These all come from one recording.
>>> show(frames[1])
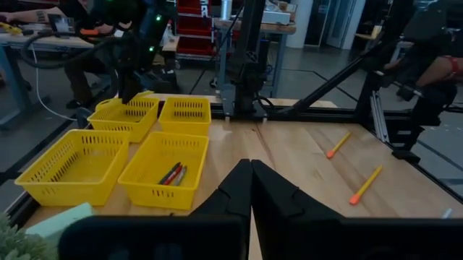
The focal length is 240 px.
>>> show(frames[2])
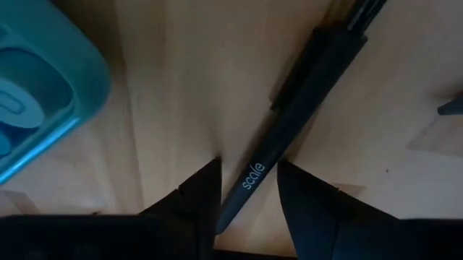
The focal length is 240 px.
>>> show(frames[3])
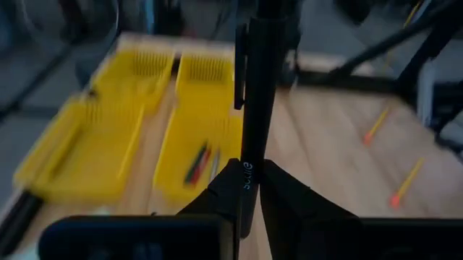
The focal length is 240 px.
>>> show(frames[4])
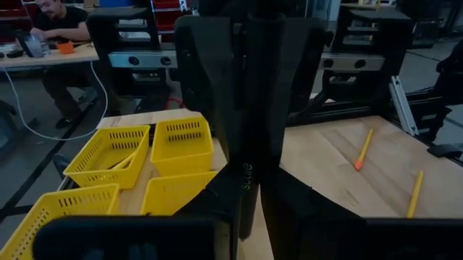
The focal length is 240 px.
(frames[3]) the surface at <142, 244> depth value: 0.04 m.
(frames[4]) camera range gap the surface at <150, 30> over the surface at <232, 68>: 0.03 m.
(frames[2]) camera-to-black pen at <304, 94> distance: 0.07 m.
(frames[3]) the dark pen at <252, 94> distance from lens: 0.08 m.
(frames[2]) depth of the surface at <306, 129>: 0.09 m.
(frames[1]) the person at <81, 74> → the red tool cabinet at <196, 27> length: 1.76 m.
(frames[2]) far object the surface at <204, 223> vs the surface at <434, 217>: The surface at <434, 217>.
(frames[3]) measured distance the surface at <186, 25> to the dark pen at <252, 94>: 2.91 m.
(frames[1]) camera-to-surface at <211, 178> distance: 0.44 m.
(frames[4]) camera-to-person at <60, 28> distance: 1.92 m.
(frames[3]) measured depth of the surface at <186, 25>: 2.67 m.
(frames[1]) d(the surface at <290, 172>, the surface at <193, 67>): 3.64 m.
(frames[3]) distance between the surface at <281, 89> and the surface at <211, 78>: 0.17 m.
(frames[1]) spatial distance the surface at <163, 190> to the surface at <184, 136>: 0.15 m.
